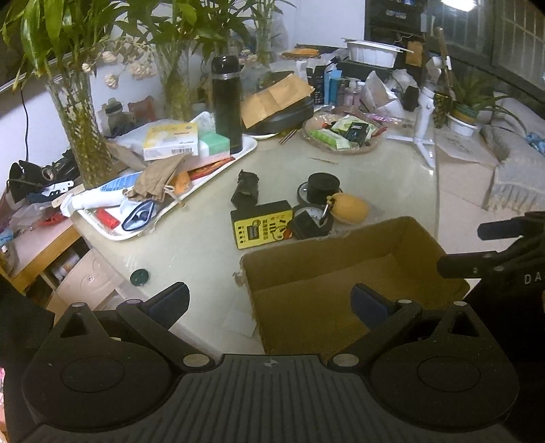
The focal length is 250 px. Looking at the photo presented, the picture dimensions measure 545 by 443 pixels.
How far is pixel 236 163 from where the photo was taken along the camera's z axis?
0.572 metres

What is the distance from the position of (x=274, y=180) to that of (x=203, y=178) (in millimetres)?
148

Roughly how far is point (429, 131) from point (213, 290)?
0.980 m

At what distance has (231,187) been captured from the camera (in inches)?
19.61

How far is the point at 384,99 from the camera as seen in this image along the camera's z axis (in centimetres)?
72.1

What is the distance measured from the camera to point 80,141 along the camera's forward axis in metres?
0.387

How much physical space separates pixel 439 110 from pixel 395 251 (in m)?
1.492

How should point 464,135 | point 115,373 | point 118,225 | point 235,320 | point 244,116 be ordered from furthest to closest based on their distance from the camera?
1. point 464,135
2. point 244,116
3. point 118,225
4. point 235,320
5. point 115,373

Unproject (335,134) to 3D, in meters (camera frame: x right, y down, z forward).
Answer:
(0.172, -0.245, 0.621)

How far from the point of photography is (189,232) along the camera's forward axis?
40.7 centimetres

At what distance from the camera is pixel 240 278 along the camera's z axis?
24.5 centimetres

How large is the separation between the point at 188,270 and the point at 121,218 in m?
0.199

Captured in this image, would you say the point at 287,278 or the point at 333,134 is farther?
the point at 333,134

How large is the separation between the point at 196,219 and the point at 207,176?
0.114 metres

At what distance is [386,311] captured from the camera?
95 mm

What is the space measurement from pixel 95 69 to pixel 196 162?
0.293 m

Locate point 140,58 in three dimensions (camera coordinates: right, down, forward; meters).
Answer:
(-0.175, -0.229, 0.254)

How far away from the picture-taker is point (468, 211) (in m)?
1.138

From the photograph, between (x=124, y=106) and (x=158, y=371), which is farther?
(x=124, y=106)

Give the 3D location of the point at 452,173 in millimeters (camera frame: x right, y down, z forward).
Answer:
(1026, -300, 1130)

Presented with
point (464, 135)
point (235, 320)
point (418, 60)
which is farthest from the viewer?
point (464, 135)

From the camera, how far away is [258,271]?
288mm

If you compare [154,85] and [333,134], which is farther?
[154,85]
